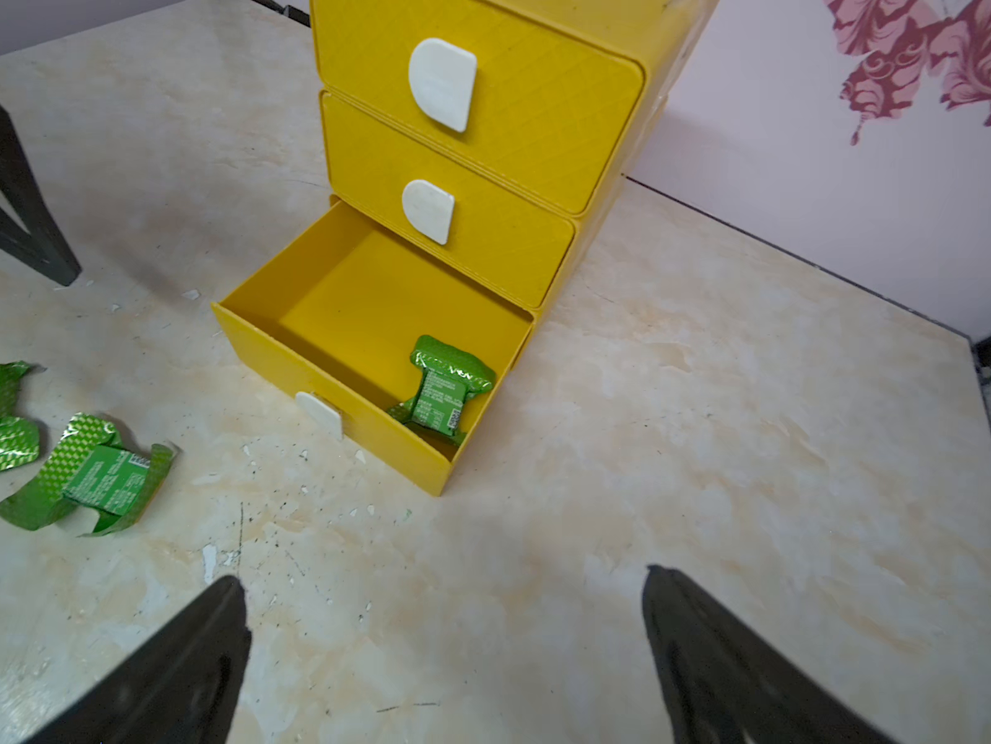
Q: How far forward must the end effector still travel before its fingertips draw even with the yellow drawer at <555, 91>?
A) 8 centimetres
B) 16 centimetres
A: B
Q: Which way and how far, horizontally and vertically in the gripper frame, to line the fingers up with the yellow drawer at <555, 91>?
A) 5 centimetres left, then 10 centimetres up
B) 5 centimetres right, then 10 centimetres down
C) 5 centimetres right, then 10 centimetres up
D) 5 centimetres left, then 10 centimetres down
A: C
